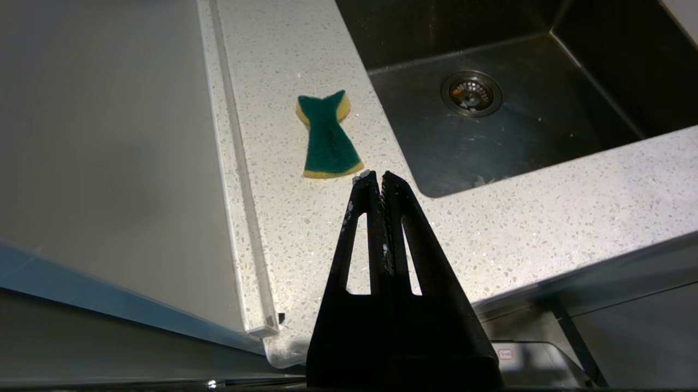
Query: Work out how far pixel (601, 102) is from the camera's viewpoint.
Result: 0.663 metres
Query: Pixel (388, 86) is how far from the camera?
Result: 0.701 metres
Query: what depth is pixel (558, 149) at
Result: 0.621 metres
